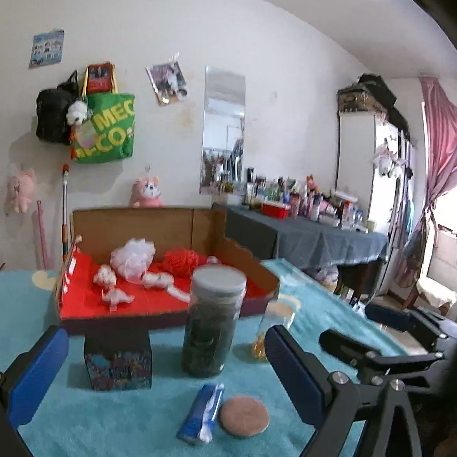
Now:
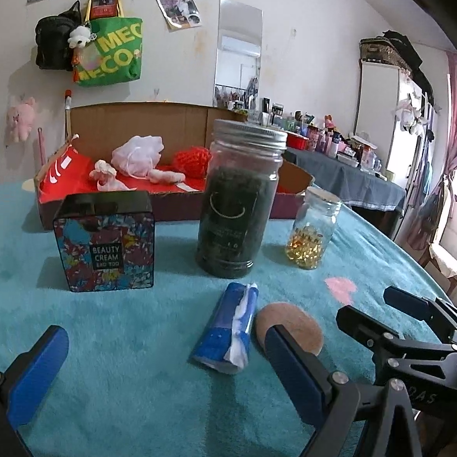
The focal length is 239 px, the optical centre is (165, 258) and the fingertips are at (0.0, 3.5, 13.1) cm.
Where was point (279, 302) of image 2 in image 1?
[239, 395]
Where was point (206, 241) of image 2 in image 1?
[188, 356]
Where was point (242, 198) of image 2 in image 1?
[211, 332]
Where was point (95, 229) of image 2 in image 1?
[112, 359]
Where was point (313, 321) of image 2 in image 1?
[262, 407]
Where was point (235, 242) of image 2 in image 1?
[207, 357]
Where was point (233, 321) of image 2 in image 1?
[204, 412]
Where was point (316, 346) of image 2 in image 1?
[262, 425]
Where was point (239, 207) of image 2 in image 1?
[209, 337]
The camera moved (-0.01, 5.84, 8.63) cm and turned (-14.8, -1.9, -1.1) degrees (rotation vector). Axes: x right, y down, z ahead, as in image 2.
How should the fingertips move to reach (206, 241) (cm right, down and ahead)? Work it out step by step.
In image 1: (188, 356)
Lens distortion: too large to triangulate
Estimated depth ≈ 19.6 cm
Right of the camera = (x - centre x) * depth / focal length = (206 - 165) * 19.6 / 239 = 3.4 cm
Down from the camera = (y - centre y) * depth / focal length = (241 - 258) * 19.6 / 239 = -1.4 cm
Offset = (right, down, depth) - fingertips = (3.4, -1.4, 19.6) - (0.0, 3.5, 13.1) = (3.4, -4.9, 6.5) cm
If I closed now, would that point be between the fingertips? no
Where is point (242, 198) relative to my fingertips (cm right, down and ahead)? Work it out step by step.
In image 1: (211, 332)
Lens distortion: too large to triangulate
Estimated depth ≈ 16.0 cm
Right of the camera ≈ 5.5 cm
Down from the camera ≈ -4.3 cm
Offset = (right, down, depth) - fingertips = (5.5, -4.3, 16.0) - (0.0, 3.5, 13.1) = (5.5, -7.8, 2.9) cm
If I closed now, would that point be between the fingertips? no
